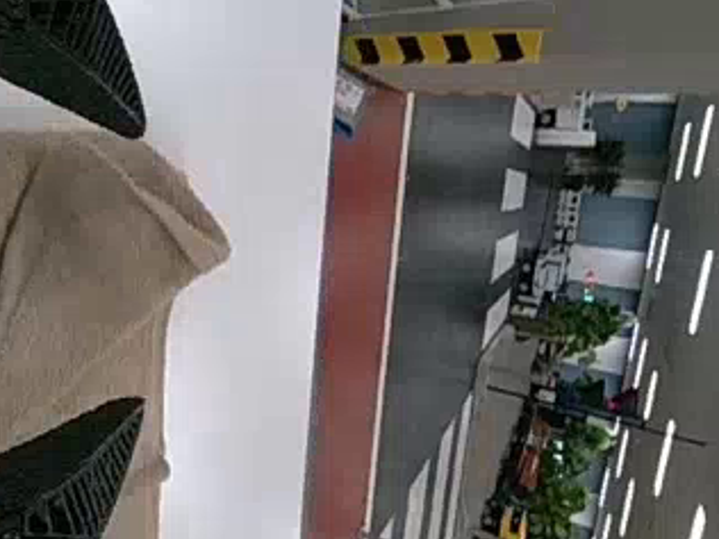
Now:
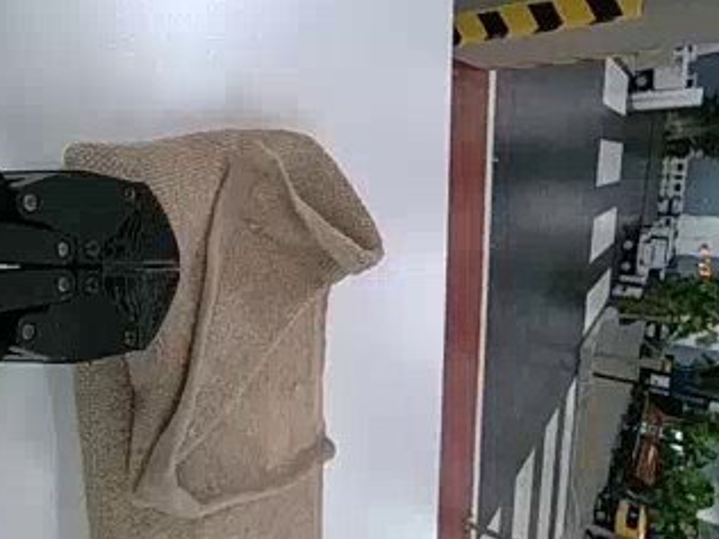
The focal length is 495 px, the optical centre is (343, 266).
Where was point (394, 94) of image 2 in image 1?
[265, 107]
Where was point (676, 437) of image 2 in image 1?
[558, 447]
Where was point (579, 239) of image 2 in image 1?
[482, 260]
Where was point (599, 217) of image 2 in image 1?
[502, 240]
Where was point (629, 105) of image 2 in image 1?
[533, 140]
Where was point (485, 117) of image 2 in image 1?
[400, 136]
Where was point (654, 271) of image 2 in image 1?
[547, 294]
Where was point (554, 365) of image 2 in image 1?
[452, 378]
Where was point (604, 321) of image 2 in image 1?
[501, 338]
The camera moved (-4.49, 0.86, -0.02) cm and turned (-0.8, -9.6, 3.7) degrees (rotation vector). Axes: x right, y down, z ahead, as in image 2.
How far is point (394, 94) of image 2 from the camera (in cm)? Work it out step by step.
In image 1: (265, 107)
Lens distortion: small
With the camera's turn undone = (265, 107) rotated by (0.8, 9.6, -3.7) degrees = (338, 104)
Parallax in x = 338 - 394 = -56 px
Pixels from centre = 338 - 343 = -5 px
Depth = (focal length * move right - pixels from centre * move ahead) / parallax = (495 * (-4.49) - (-5) * (-0.02)) / (-56) = (-2222.55 - 0.1) / (-56) = -2222.65 / (-56) = 39.7 cm
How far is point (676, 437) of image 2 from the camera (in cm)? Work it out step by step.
In image 1: (558, 447)
Lens distortion: small
With the camera's turn undone = (558, 447) rotated by (0.8, 9.6, -3.7) degrees = (677, 438)
Parallax in x = 677 - 676 = 1 px, too small to triangulate
Depth by eye ≈ 1045.8 cm
